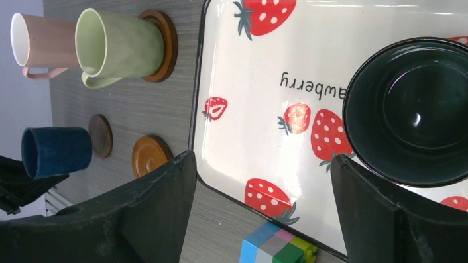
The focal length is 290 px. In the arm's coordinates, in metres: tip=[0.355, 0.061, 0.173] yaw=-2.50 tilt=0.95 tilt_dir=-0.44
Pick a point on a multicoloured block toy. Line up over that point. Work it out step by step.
Multicoloured block toy: pixel (277, 258)
Where the gripper would land: (355, 132)
Offset right in the image ≈ -0.059 m
Offset up in the image ≈ -0.123 m
Image right, in the arm's axes = (cos(yaw), sin(yaw)) = (cos(-2.50), sin(-2.50)) = (-0.801, -0.598)
Image up, in the arm's axes = (-sin(yaw), cos(yaw)) = (0.598, -0.801)
Move = offset right × image right + offset up × image up = -0.059 × (-0.801, -0.598) + (-0.123) × (0.598, -0.801) = (-0.026, 0.134) m
Target = tip + move = (0.355, 0.061) + (-0.026, 0.134) = (0.329, 0.195) m
Length of the move = √((-0.026)² + 0.134²) = 0.136 m
Lined up before moving (within 0.02 m)? 0.136 ≥ 0.02, so no
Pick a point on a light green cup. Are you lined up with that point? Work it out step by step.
Light green cup: pixel (118, 40)
Where the gripper would land: (355, 132)
Offset right in the image ≈ -0.274 m
Offset up in the image ≈ 0.109 m
Image right, in the arm's axes = (cos(yaw), sin(yaw)) = (cos(-2.50), sin(-2.50)) = (-0.801, -0.598)
Image up, in the arm's axes = (-sin(yaw), cos(yaw)) = (0.598, -0.801)
Move = offset right × image right + offset up × image up = -0.274 × (-0.801, -0.598) + 0.109 × (0.598, -0.801) = (0.285, 0.077) m
Target = tip + move = (0.355, 0.061) + (0.285, 0.077) = (0.640, 0.138) m
Length of the move = √(0.285² + 0.077²) = 0.295 m
Lined up (within 0.02 m)? 0.295 ≥ 0.02, so no
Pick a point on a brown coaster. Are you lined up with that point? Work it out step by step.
Brown coaster: pixel (152, 154)
Where the gripper would land: (355, 132)
Offset right in the image ≈ -0.333 m
Offset up in the image ≈ -0.052 m
Image right, in the arm's axes = (cos(yaw), sin(yaw)) = (cos(-2.50), sin(-2.50)) = (-0.801, -0.598)
Image up, in the arm's axes = (-sin(yaw), cos(yaw)) = (0.598, -0.801)
Move = offset right × image right + offset up × image up = -0.333 × (-0.801, -0.598) + (-0.052) × (0.598, -0.801) = (0.236, 0.241) m
Target = tip + move = (0.355, 0.061) + (0.236, 0.241) = (0.591, 0.302) m
Length of the move = √(0.236² + 0.241²) = 0.337 m
Lined up (within 0.02 m)? 0.337 ≥ 0.02, so no
